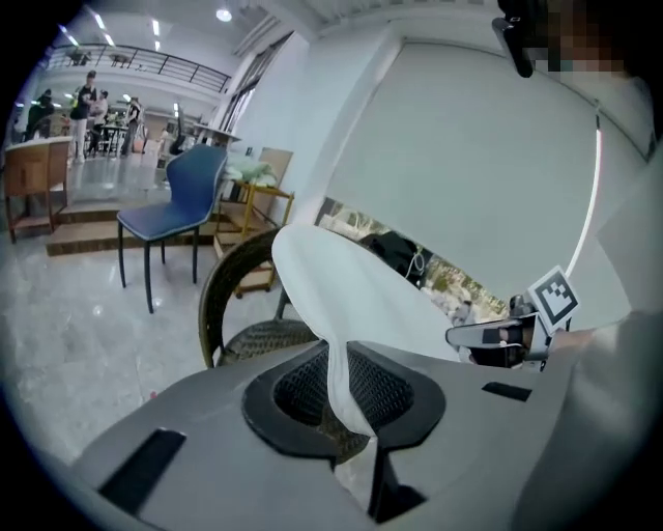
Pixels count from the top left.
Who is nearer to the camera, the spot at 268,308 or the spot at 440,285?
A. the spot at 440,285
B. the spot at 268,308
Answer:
B.
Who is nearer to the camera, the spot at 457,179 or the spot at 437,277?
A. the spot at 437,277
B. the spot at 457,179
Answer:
B.
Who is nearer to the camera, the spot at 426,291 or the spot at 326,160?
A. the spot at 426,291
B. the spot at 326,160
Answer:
A.
